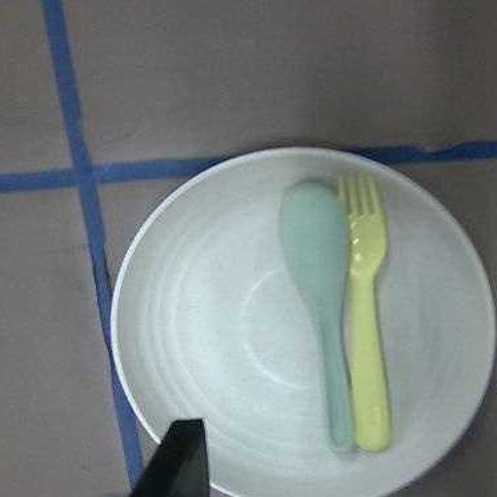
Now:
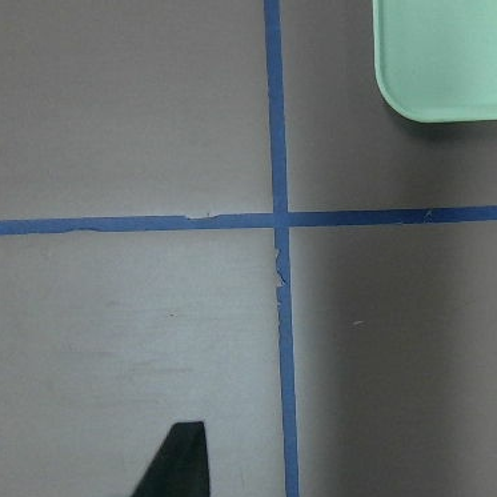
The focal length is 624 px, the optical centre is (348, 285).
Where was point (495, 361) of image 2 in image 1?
out of view
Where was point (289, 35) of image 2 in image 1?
out of view
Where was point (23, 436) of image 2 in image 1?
[205, 429]
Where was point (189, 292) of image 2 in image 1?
[418, 242]
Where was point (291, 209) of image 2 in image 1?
out of view
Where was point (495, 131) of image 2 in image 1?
out of view
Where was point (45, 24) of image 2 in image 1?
out of view
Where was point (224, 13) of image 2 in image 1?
out of view
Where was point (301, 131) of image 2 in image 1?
out of view
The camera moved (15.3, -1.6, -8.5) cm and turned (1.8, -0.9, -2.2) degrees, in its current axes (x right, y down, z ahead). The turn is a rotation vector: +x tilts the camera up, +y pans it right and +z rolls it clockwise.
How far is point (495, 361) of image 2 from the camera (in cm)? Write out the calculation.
Match in image 1: out of view, so can't triangulate
Depth ~ 44.4 cm
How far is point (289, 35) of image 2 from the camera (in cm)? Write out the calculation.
Match in image 1: out of view, so can't triangulate
Depth ~ 39.4 cm
